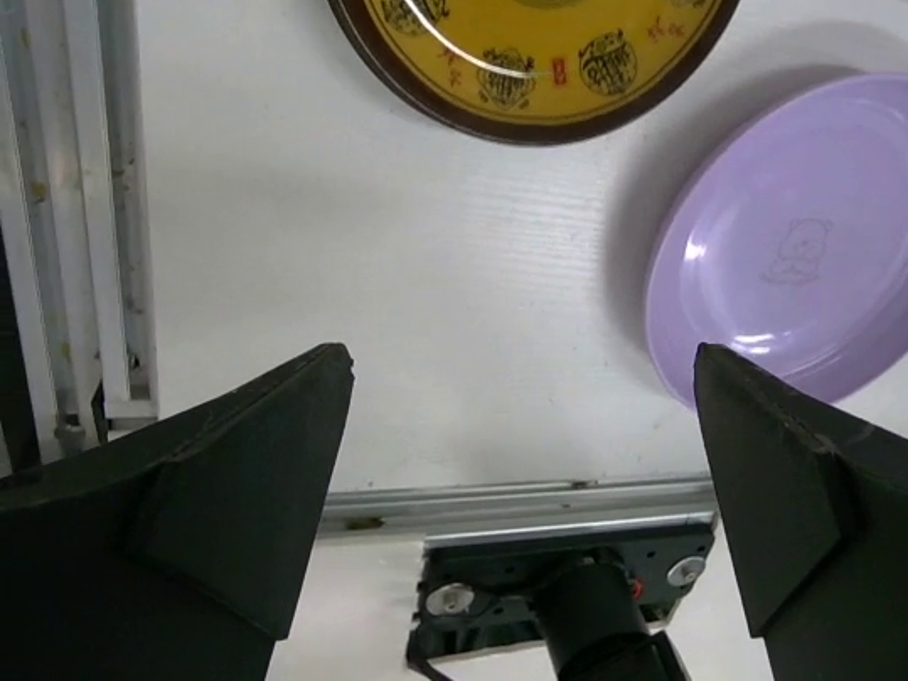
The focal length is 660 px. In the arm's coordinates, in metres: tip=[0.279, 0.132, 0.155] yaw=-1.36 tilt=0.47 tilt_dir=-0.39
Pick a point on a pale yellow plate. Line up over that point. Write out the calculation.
Pale yellow plate: pixel (533, 7)
Spot straight below the gripper: (432, 162)
Error right in the image ≈ 0.039 m
Error up in the image ≈ 0.059 m
Image right, in the arm's axes = (cos(yaw), sin(yaw)) = (cos(-1.36), sin(-1.36)) = (0.209, -0.978)
Image up, in the arm's axes = (-sin(yaw), cos(yaw)) = (0.978, 0.209)
Move = error right * image right + error up * image up = 0.039 * (0.209, -0.978) + 0.059 * (0.978, 0.209) = (0.066, -0.026) m
Goal = tip + move = (0.279, 0.132) + (0.066, -0.026) = (0.345, 0.106) m
Distance to move = sqrt(0.066^2 + (-0.026)^2) = 0.071 m
Lined up before moving (within 0.02 m)? 0.071 >= 0.02, so no
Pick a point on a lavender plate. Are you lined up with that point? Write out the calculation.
Lavender plate: pixel (814, 250)
Spot straight below the gripper: (432, 162)
Error right in the image ≈ 0.197 m
Error up in the image ≈ -0.069 m
Image right, in the arm's axes = (cos(yaw), sin(yaw)) = (cos(-1.36), sin(-1.36)) = (0.209, -0.978)
Image up, in the arm's axes = (-sin(yaw), cos(yaw)) = (0.978, 0.209)
Move = error right * image right + error up * image up = 0.197 * (0.209, -0.978) + (-0.069) * (0.978, 0.209) = (-0.026, -0.207) m
Goal = tip + move = (0.279, 0.132) + (-0.026, -0.207) = (0.253, -0.075) m
Distance to move = sqrt((-0.026)^2 + (-0.207)^2) = 0.209 m
Lined up (within 0.02 m)? 0.209 >= 0.02, so no
